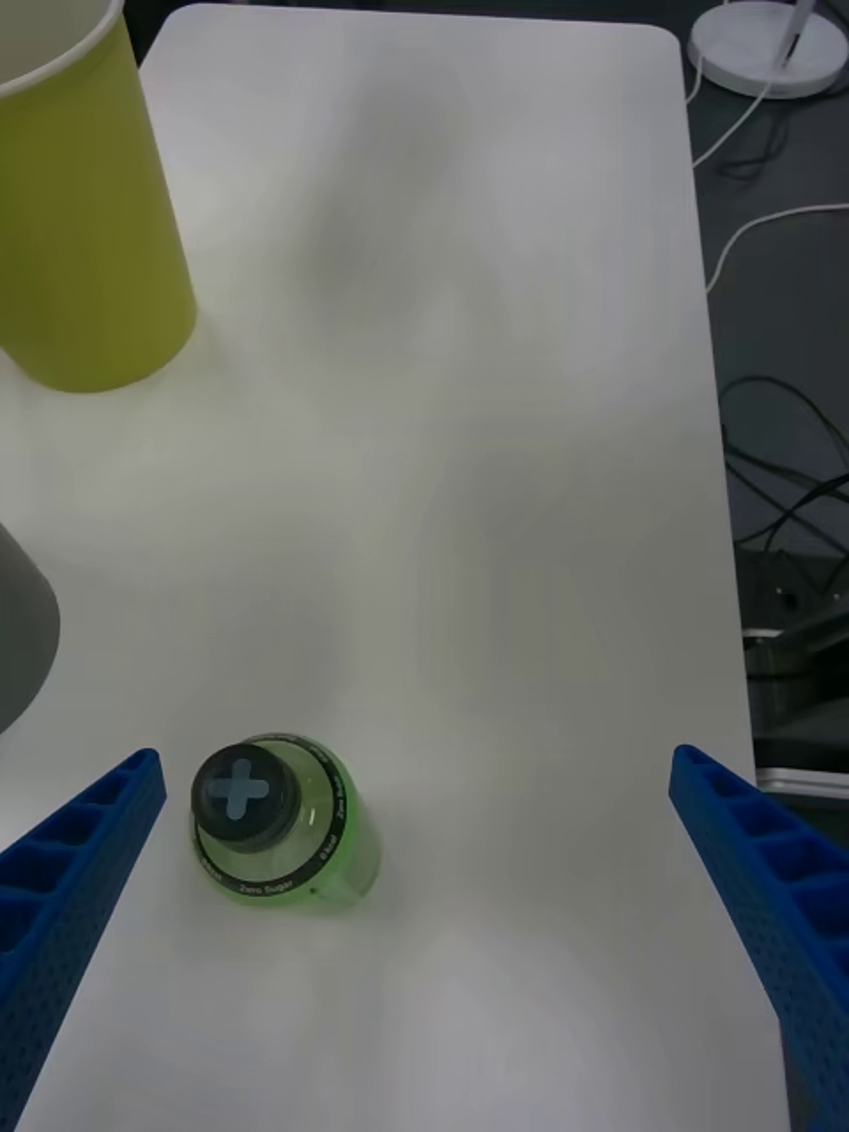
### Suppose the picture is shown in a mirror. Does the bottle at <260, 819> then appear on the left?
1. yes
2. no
2

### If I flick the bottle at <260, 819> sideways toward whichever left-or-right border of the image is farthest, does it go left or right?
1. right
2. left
1

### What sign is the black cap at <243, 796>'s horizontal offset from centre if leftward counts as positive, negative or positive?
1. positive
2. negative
1

